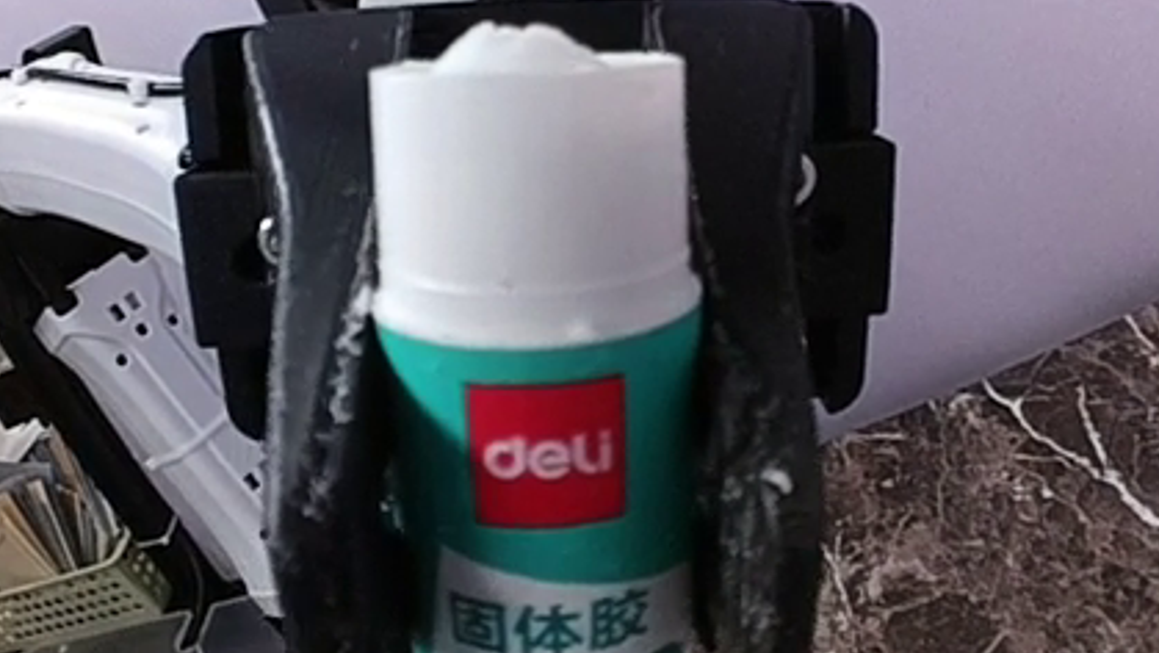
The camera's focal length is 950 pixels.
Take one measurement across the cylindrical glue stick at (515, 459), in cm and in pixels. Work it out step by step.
Real span ≈ 1.9 cm
Opposite edges: (401, 461), (689, 457)
Span in the image = √((689 − 401)² + (461 − 457)²) = 288 px
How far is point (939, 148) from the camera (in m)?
0.593
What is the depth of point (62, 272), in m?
0.407
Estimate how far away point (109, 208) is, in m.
0.317
